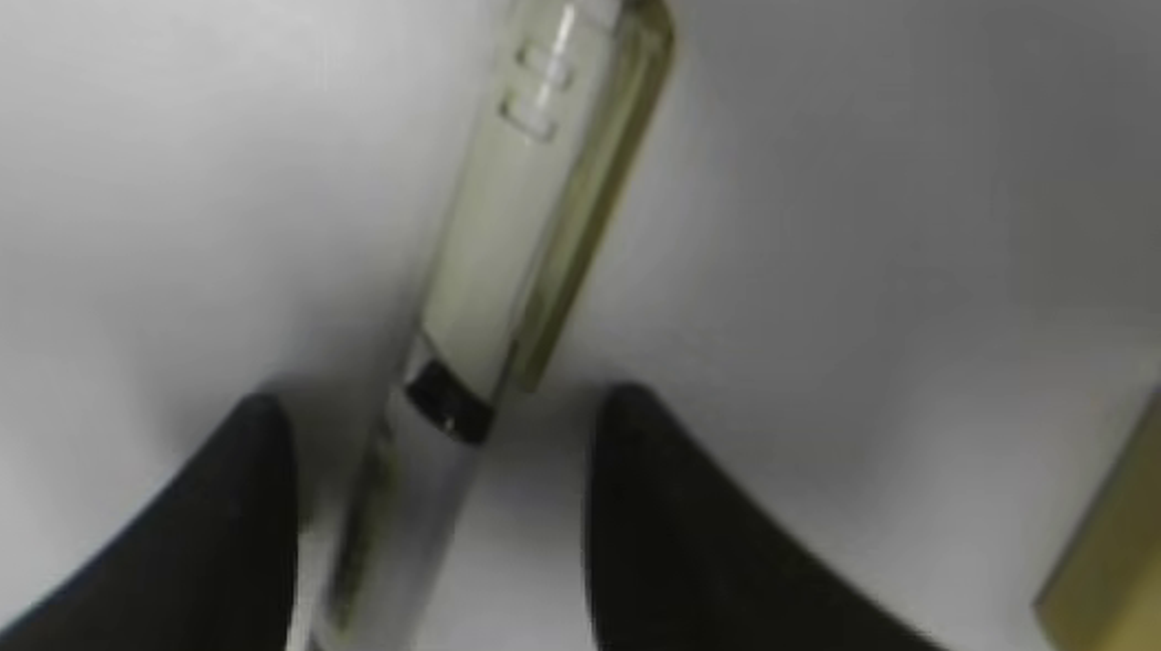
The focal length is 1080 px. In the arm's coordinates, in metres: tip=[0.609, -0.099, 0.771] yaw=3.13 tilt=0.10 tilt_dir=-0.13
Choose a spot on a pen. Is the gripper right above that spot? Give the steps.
Pen: pixel (455, 422)
Spot straight below the gripper: (448, 474)
Error right in the image ~ 0.002 m
Error up in the image ~ 0.012 m
Image right, in the arm's axes = (cos(yaw), sin(yaw)) = (cos(3.13), sin(3.13)) = (-1.000, 0.012)
Image up, in the arm's axes = (-sin(yaw), cos(yaw)) = (-0.012, -1.000)
Move = error right * image right + error up * image up = 0.002 * (-1.000, 0.012) + 0.012 * (-0.012, -1.000) = (-0.002, -0.012) m
Goal = tip + move = (0.609, -0.099) + (-0.002, -0.012) = (0.607, -0.111) m
Length of the move = sqrt((-0.002)**2 + (-0.012)**2) = 0.012 m
Lined up (within 0.02 m)? 0.012 < 0.02, so yes
